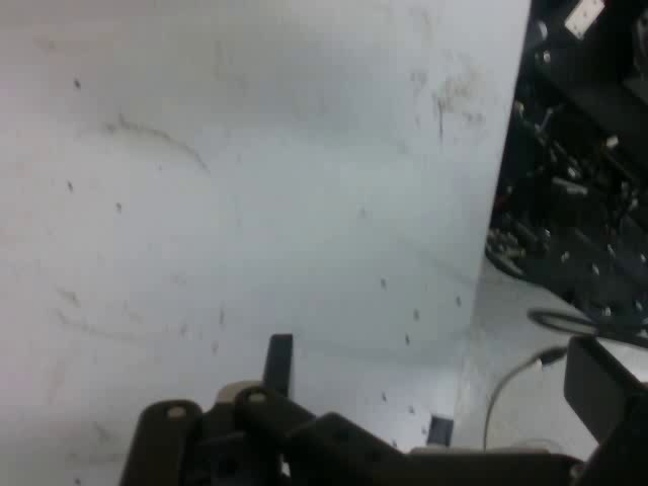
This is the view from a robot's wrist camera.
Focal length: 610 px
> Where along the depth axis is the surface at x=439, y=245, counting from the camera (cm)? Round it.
33cm
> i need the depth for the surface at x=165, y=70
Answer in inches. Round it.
12in
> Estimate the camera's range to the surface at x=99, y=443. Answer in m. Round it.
0.33m
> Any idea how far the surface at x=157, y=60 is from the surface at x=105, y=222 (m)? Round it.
0.08m
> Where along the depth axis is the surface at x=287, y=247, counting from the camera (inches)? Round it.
13in
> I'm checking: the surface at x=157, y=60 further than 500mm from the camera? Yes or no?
No
